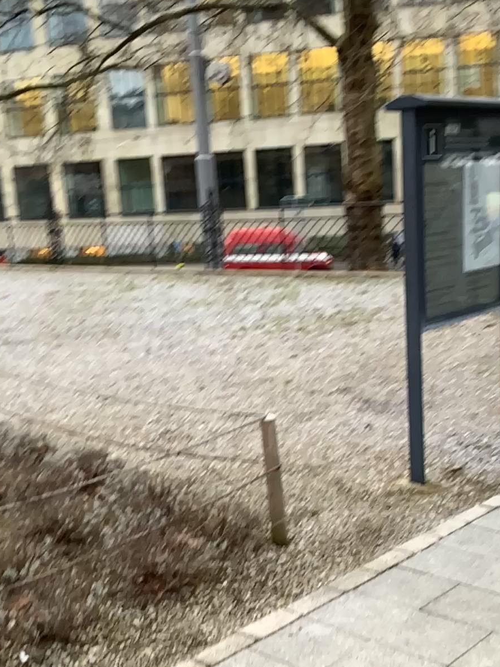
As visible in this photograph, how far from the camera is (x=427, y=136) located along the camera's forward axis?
478cm

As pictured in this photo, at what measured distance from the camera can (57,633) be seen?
3131 millimetres

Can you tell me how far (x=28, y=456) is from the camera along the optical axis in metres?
4.46

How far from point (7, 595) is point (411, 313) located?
2482 mm

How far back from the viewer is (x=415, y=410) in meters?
4.61

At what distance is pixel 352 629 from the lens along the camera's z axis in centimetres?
304

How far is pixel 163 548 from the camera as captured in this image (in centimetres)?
355

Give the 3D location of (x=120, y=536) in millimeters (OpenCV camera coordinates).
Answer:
(-519, 816, 3572)

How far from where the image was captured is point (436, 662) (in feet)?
9.09

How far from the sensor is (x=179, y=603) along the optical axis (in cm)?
335

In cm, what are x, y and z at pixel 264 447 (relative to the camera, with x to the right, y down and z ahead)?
(6, 52, 404)

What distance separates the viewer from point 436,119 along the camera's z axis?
15.6ft

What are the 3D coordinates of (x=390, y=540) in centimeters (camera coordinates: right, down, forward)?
(62, 92, 390)
